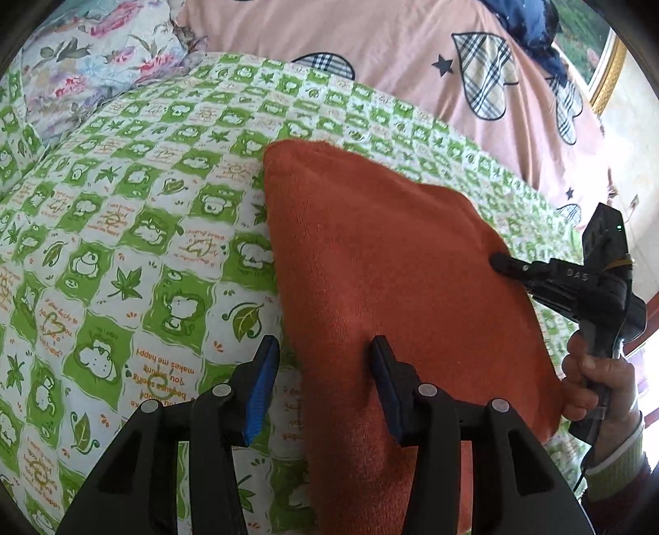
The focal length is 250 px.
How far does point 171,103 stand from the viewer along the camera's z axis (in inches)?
9.37

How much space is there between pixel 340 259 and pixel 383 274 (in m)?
0.029

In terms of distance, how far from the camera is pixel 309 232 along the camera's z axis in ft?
0.491

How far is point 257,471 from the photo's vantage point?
97mm

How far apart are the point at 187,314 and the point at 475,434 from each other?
0.489 feet

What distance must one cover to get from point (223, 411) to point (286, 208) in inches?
4.92

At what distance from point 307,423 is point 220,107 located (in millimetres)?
347

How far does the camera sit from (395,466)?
0.285 feet

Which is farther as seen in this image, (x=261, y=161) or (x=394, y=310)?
(x=261, y=161)

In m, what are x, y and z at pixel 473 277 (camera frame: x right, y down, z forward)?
(0.122, -0.001, 0.184)

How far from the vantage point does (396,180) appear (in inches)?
8.58

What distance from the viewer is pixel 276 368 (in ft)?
0.359

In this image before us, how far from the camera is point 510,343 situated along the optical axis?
0.518 ft

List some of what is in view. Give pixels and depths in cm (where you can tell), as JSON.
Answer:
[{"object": "floral pillow", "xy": [90, 61]}, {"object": "green-and-white patterned bedspread", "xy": [123, 246], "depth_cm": 13.3}, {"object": "orange-red cloth", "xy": [391, 268], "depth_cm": 15.9}]

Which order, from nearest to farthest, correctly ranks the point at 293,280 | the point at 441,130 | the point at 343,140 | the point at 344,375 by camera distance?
the point at 344,375 < the point at 293,280 < the point at 343,140 < the point at 441,130

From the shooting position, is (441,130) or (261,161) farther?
(441,130)

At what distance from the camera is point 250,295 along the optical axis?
152mm

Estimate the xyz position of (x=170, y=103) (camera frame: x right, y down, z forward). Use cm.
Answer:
(-20.9, -23.7, 23.8)
